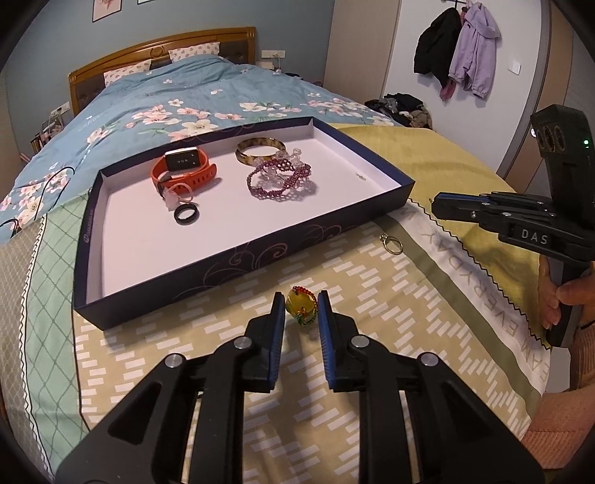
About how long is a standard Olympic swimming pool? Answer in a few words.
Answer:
About 50 metres
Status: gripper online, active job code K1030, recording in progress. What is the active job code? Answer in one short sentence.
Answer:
The active job code is K1030.
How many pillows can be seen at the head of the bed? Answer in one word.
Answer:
Two
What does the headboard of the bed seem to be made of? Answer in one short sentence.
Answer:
The headboard seems to be made of wood.
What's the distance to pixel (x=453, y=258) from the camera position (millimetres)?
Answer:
181 mm
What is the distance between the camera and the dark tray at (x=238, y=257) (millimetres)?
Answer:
135 mm
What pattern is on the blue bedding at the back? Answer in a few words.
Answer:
Pink and white flowers
